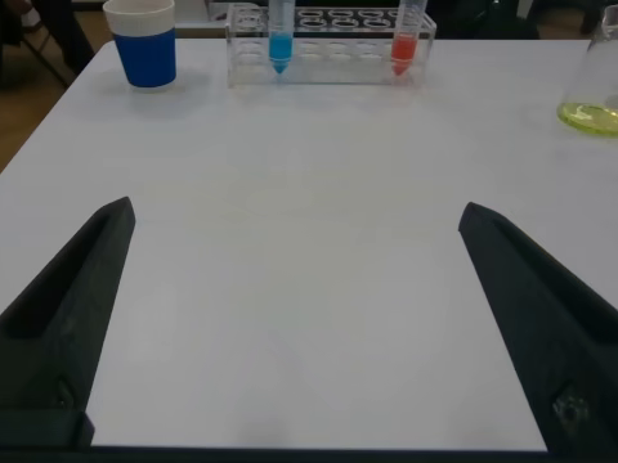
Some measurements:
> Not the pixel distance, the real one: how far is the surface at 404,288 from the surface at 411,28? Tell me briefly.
approx 0.334 metres
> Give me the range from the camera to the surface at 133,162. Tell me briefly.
About 0.371 metres.
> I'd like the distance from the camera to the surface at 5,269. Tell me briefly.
Depth: 0.270 metres.
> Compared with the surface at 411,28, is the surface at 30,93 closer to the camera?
no
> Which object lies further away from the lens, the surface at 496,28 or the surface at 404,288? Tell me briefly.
Probably the surface at 496,28.
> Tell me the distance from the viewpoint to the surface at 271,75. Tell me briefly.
Roughly 0.508 metres from the viewpoint.
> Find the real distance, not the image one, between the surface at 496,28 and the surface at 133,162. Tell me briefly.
~1.050 metres
